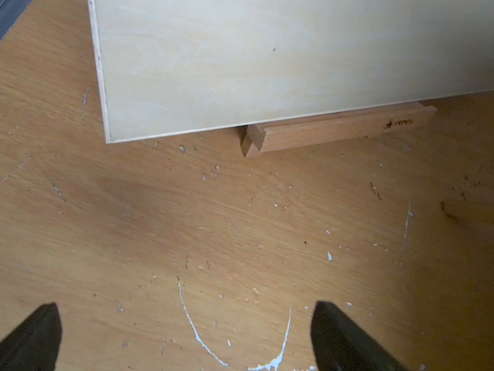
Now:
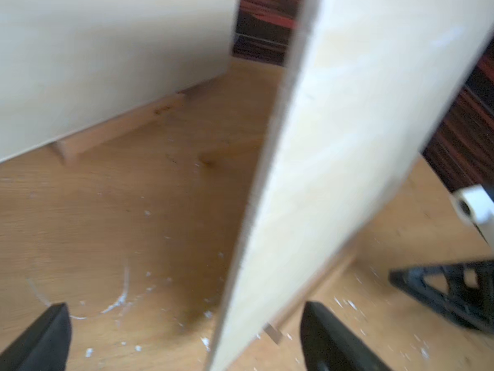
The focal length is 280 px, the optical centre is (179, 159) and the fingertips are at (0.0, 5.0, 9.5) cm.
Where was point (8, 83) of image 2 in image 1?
[241, 37]
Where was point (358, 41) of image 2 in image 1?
out of view
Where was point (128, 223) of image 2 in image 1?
[303, 261]
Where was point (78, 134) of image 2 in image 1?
[285, 126]
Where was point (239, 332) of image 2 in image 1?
out of view
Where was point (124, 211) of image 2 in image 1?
[302, 241]
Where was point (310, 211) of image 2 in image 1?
out of view
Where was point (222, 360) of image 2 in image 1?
out of view
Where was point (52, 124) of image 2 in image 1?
[261, 104]
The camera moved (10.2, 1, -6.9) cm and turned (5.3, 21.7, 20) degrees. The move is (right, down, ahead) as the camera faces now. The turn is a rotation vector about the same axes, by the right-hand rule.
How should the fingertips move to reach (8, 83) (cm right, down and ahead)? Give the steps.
Same point in image 1: (241, 37)
Lens distortion: small
Without the rotation = (241, 37) rotated by (-5.3, -21.7, -20) degrees = (95, 70)
Shift in x = 95 - 8 = 87 px
Pixels from centre = 95 - 179 = -84 px
Depth = (focal length · move right - pixels from centre · move ahead) / shift = (280 · 10.2 - (-84) · (-6.9)) / 87 = (2856 - 579.6) / 87 = 2276.4 / 87 = 26.2 cm
Right of the camera ≈ -16.1 cm
Down from the camera ≈ -6.7 cm
Offset = (right, down, depth) - fingertips = (-16.1, -6.7, 26.2) - (0.0, 5.0, 9.5) = (-16.1, -11.7, 16.7) cm
Between the fingers? no
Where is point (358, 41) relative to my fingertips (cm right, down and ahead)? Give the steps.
Same point in image 1: out of view, so can't triangulate
Depth ≈ 11.9 cm
Right of the camera ≈ 7.6 cm
Down from the camera ≈ -4.7 cm
Offset = (right, down, depth) - fingertips = (7.6, -4.7, 11.9) - (0.0, 5.0, 9.5) = (7.6, -9.7, 2.4) cm
Between the fingers? no
